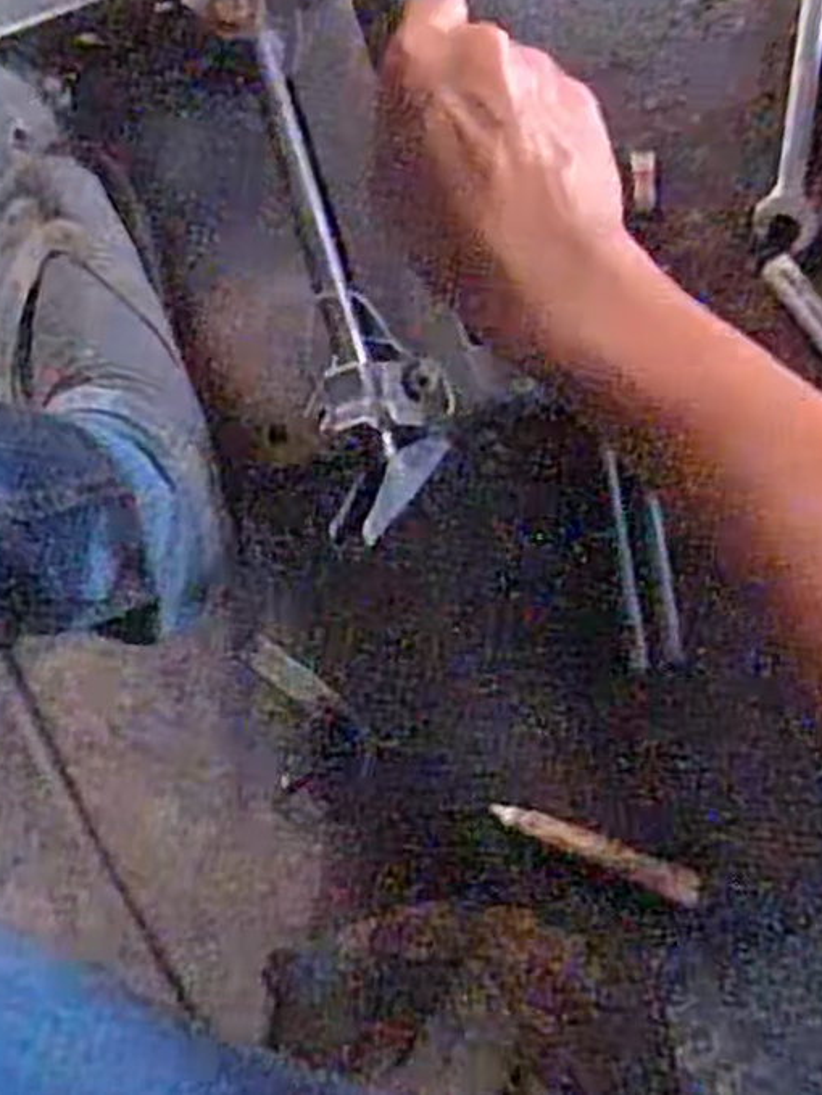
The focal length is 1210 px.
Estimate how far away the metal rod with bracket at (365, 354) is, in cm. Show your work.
Opposite edges: (266, 24), (345, 536)
Physical span ≈ 25.9 cm
Span in pixels = √((345 - 266)² + (536 - 24)²) = 518 px
Depth = focal length × physical span / span in pixels = 1210 × 25.9 / 518 = 60.5 cm
